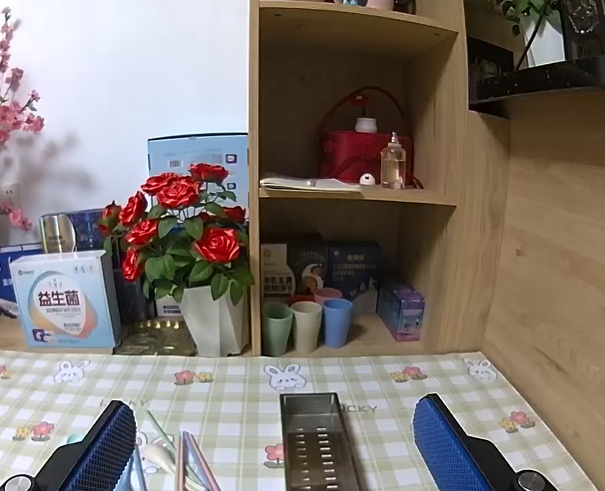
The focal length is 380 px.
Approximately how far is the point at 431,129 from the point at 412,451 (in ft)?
2.293

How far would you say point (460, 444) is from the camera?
8.2 cm

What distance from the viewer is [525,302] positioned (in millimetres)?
691

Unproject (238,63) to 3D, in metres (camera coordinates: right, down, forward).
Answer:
(-0.167, -0.523, 0.998)

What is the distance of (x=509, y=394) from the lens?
659 mm

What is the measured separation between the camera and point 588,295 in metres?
0.512

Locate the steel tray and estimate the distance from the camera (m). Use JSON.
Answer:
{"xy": [323, 470], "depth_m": 0.475}

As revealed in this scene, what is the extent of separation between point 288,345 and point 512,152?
2.238ft

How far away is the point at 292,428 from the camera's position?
0.568 m

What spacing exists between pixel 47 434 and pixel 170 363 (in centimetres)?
31.4

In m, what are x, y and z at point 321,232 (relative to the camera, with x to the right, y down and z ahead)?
(0.055, -0.038, 1.106)

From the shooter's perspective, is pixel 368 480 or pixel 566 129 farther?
pixel 566 129

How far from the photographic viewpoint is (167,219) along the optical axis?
65.9 cm

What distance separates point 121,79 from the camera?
3.183 feet

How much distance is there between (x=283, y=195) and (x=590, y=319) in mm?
590

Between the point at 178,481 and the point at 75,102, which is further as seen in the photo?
the point at 75,102

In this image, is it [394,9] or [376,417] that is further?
[394,9]

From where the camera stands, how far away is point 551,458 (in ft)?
1.532
